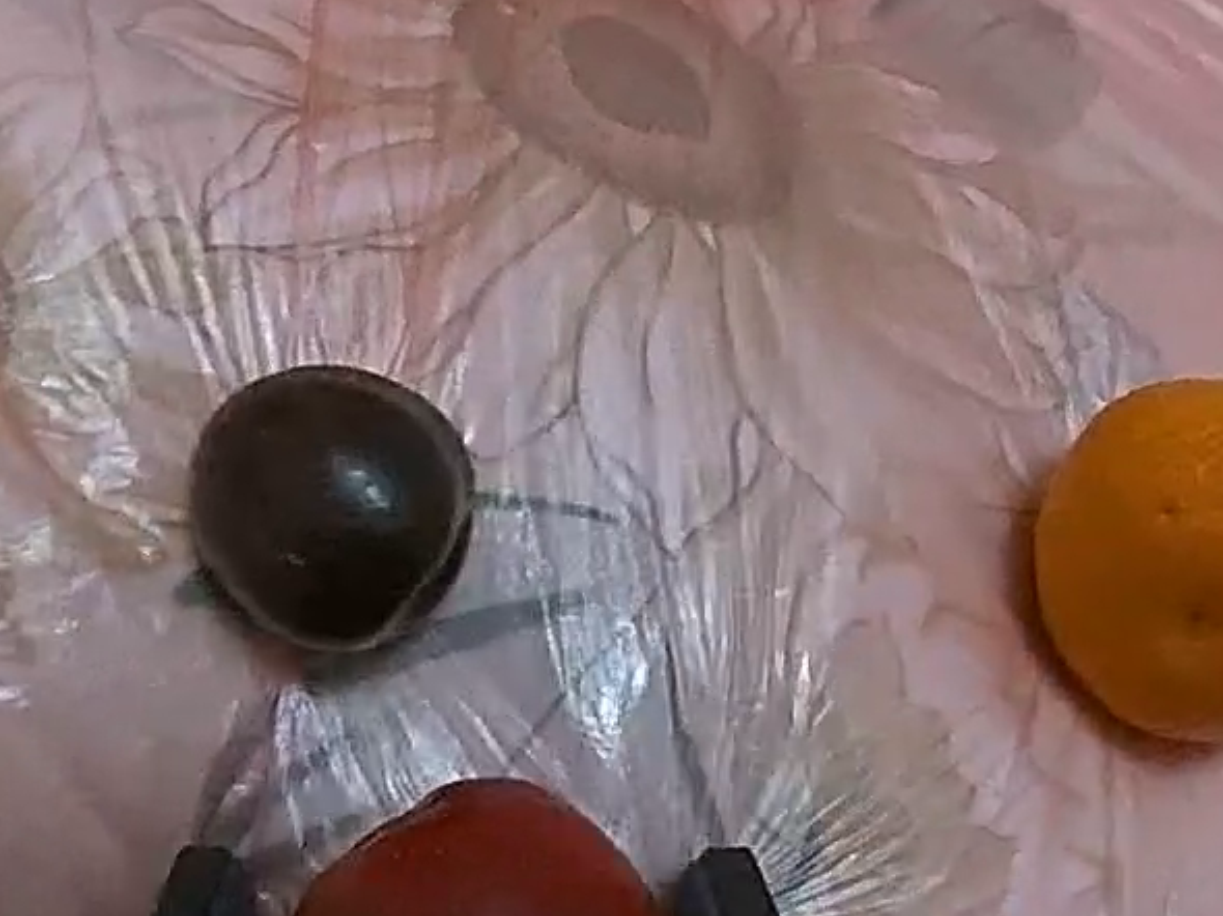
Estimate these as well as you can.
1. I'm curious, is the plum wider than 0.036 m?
no
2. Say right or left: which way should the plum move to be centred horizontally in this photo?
right
